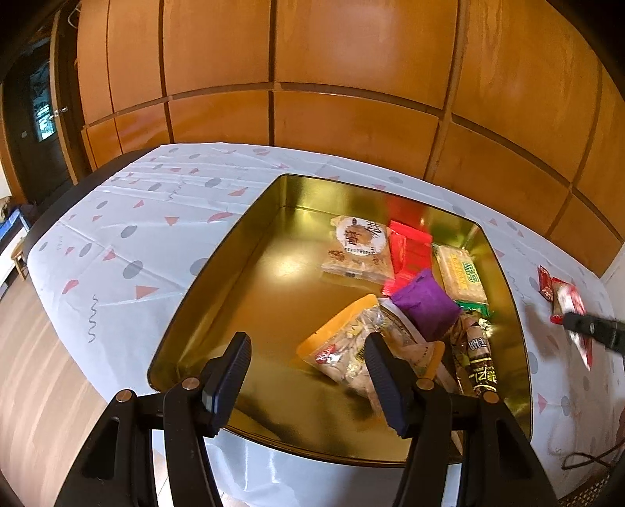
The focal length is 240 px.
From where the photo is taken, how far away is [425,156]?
17.12 inches

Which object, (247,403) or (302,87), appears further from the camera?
(302,87)

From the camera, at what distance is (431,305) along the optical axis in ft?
0.643

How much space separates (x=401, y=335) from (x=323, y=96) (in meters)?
0.498

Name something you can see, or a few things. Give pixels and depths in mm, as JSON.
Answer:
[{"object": "round-labelled biscuit pack", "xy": [359, 249], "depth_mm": 245}, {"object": "yellow-edged bag", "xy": [344, 347], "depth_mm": 166}, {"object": "gold tin", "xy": [219, 257], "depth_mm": 196}, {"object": "purple pouch", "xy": [426, 308], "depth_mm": 196}]

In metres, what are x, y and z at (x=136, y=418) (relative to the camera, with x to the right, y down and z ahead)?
(-0.055, 0.047, 0.052)

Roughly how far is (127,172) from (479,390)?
0.795 meters

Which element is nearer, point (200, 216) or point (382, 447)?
point (382, 447)

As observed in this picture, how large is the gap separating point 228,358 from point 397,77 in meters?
0.530

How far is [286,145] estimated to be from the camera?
1.754ft

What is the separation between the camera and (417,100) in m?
0.354

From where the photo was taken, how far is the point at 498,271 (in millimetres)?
206

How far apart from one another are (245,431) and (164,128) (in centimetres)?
86.3

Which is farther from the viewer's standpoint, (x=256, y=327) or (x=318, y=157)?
(x=318, y=157)

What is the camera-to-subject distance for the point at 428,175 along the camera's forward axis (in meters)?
0.465

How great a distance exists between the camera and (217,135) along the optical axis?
56.7cm

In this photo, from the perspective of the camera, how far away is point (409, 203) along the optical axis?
278 millimetres

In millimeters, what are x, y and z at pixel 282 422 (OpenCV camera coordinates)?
(-19, 112, 152)
